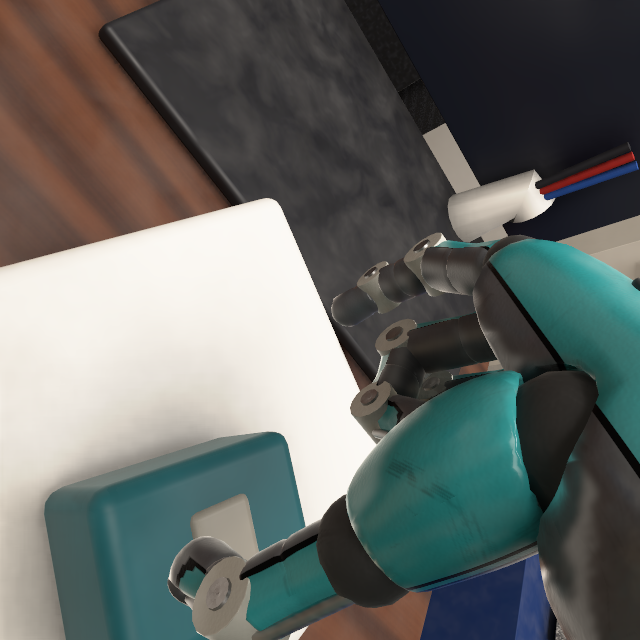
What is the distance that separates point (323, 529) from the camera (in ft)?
0.229

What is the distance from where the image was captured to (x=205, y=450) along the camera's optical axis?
0.537ft

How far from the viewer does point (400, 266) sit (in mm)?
119

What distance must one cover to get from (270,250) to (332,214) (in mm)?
247

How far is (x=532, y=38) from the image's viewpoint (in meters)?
0.540

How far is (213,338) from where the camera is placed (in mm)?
213

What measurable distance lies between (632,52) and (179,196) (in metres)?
0.469

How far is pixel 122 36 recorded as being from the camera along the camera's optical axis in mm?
356

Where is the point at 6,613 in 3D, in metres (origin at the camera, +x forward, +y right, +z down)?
(0.142, -0.086, 0.080)

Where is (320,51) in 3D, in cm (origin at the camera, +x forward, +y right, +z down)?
(53.3, 0.1, -27.6)

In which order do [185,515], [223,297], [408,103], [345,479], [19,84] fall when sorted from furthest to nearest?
[408,103] > [19,84] > [345,479] > [223,297] > [185,515]

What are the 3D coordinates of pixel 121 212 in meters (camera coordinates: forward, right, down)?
(0.342, -0.131, -0.071)

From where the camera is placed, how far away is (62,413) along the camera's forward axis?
16.4 cm

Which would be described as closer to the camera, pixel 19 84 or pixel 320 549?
pixel 320 549

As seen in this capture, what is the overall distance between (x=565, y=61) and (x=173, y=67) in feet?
1.335

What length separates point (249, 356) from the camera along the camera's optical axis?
22.5 centimetres

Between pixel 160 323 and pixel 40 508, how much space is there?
7.3 cm

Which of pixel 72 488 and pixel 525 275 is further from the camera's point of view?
pixel 72 488

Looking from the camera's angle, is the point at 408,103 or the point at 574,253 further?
the point at 408,103

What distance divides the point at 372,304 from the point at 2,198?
258 mm

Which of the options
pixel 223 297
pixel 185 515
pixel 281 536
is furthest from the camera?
pixel 223 297

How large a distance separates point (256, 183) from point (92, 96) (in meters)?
0.130

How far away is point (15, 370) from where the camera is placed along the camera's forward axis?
0.157 metres
